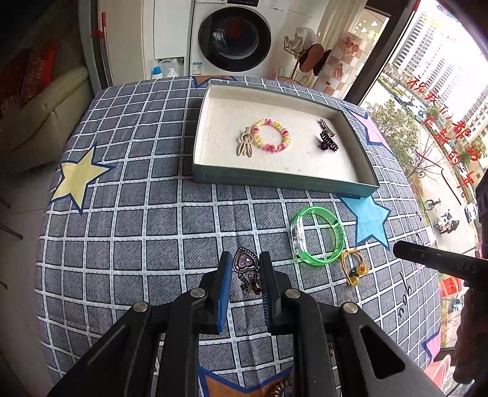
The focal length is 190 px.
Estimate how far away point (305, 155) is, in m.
0.284
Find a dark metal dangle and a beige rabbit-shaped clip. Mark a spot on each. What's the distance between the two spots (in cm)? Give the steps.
Dark metal dangle: at (245, 264), depth ≈ 12.3 cm
Beige rabbit-shaped clip: at (245, 146), depth ≈ 26.4 cm
Difference across the image ≈ 12.8 cm
Depth difference = 26.4 - 12.3 = 14.1 cm
Distance = sqrt(difference across the image^2 + depth difference^2) = sqrt(12.8^2 + 14.1^2) = 19.0 cm
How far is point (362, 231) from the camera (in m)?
0.247
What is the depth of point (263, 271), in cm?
9.3
